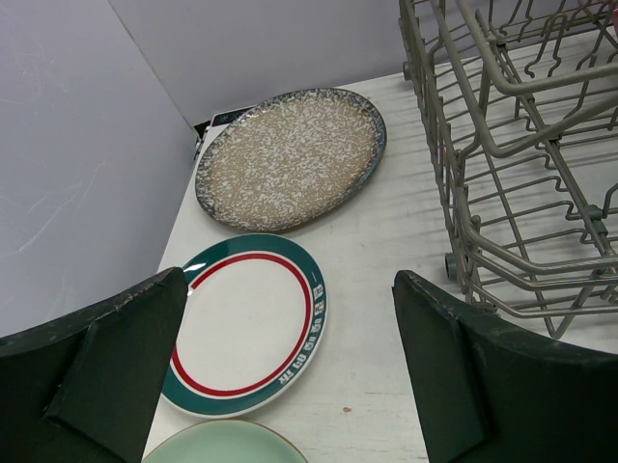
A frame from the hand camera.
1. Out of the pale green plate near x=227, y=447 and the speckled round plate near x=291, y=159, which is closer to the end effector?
The pale green plate.
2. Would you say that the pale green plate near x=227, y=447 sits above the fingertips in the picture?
No.
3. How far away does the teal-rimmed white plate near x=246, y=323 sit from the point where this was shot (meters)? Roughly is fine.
0.39 metres.
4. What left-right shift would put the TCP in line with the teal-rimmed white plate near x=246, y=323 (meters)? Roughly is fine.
0.05 metres to the left.
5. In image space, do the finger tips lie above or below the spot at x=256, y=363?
Above.
